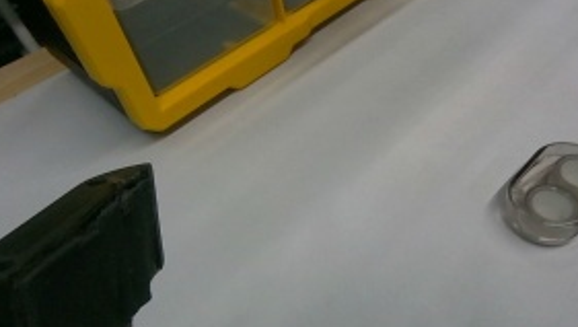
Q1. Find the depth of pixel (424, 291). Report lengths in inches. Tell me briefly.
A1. The distance between the lens and pixel (424, 291) is 8.4 inches.

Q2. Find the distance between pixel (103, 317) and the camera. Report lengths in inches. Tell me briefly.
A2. Measured from the camera, pixel (103, 317) is 2.9 inches away.

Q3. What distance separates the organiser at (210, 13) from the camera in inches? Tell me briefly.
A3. In camera coordinates, the organiser at (210, 13) has a depth of 12.2 inches.

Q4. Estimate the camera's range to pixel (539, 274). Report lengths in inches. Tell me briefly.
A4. The camera is separated from pixel (539, 274) by 8.2 inches.

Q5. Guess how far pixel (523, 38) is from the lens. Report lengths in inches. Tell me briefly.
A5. Along the camera's viewing axis, pixel (523, 38) is 13.2 inches out.

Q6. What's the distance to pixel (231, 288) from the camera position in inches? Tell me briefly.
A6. The z-distance from the camera to pixel (231, 288) is 9.2 inches.

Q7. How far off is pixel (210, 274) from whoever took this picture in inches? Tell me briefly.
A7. Relative to the camera, pixel (210, 274) sits at a depth of 9.5 inches.

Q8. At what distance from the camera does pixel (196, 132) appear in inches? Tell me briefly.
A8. The distance from the camera to pixel (196, 132) is 12.6 inches.

